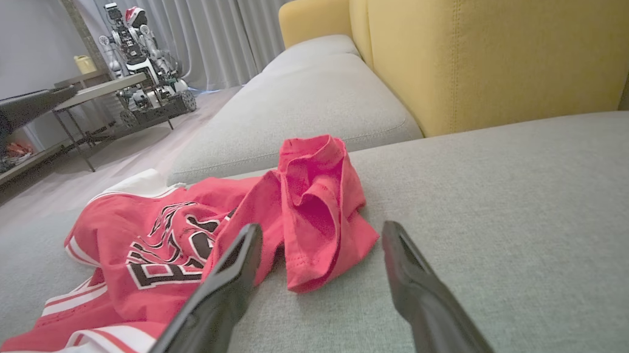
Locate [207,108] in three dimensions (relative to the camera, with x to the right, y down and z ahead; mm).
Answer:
(-1004, -637, 2906)

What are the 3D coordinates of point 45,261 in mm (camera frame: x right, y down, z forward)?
(-306, 96, 328)

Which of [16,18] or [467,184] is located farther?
[16,18]

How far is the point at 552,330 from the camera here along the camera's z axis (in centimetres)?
14.7

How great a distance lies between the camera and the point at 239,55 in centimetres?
355.6

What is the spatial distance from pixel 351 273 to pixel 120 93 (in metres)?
3.158

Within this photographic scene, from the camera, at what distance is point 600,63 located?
1.481 ft

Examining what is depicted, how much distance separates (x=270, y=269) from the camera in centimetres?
22.5

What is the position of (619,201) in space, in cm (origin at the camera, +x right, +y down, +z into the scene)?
(23.1, 1.8, 21.6)

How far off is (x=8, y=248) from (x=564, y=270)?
62.2 cm

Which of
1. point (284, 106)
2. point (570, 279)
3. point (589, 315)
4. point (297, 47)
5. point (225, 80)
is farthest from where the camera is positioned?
point (225, 80)

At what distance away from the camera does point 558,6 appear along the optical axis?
42.1cm

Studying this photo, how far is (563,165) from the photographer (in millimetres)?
273

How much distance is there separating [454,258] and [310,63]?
116.2cm

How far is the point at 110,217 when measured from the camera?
0.849ft

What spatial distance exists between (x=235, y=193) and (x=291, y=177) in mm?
89

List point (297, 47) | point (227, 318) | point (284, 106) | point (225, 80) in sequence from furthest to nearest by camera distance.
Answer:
point (225, 80), point (297, 47), point (284, 106), point (227, 318)

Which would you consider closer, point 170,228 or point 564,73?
point 170,228

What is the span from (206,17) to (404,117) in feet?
11.372

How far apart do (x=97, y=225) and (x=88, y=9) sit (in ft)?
12.681

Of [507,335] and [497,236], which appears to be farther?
[497,236]

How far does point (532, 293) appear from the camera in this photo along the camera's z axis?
0.548 ft

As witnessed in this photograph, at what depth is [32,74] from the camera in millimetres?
2454
